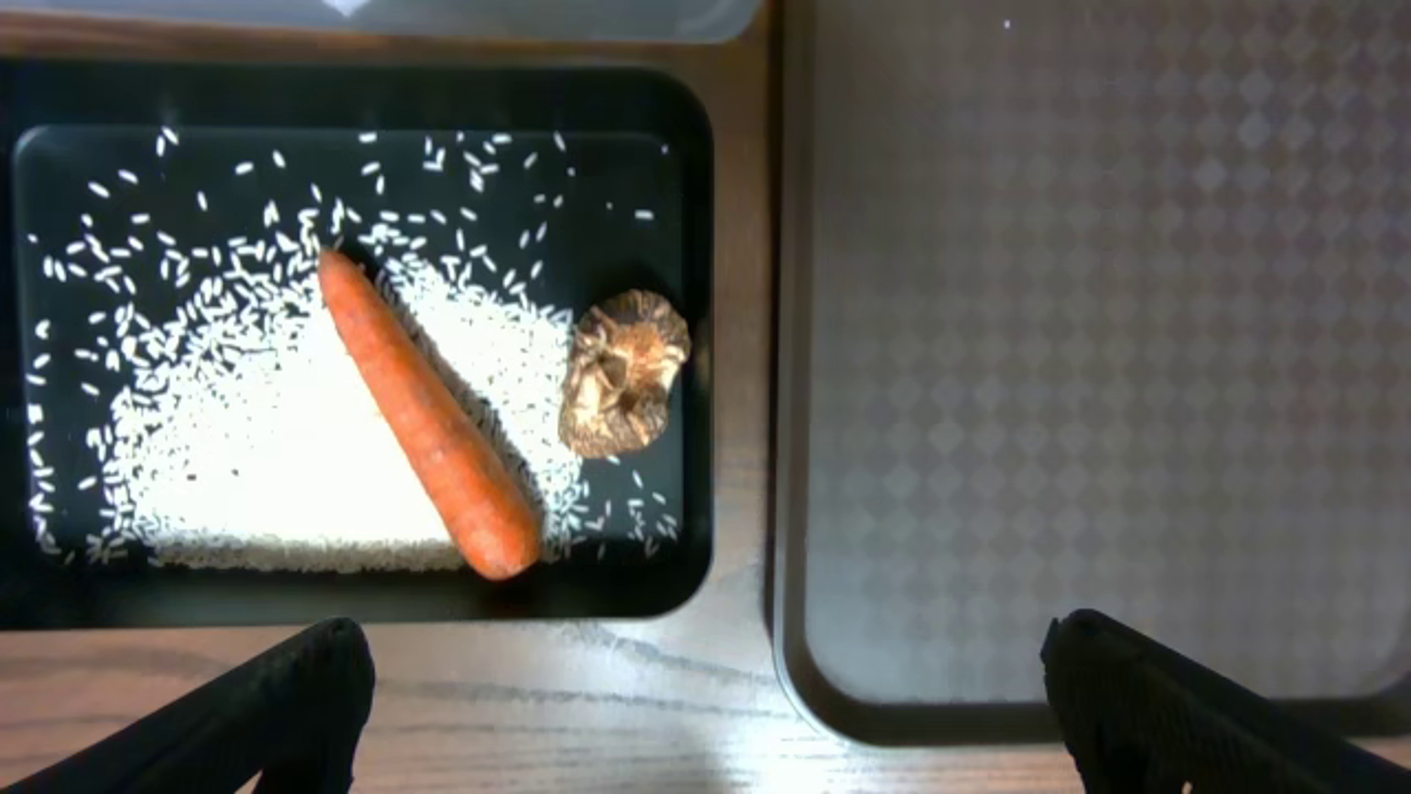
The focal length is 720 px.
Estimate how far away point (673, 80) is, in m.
0.256
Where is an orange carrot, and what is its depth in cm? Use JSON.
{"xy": [477, 497], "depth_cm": 25.2}
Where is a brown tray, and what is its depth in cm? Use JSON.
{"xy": [1094, 290], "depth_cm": 28.7}
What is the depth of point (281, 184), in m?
0.270
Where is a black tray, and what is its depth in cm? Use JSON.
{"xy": [629, 106], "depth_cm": 26.5}
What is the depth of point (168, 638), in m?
0.279
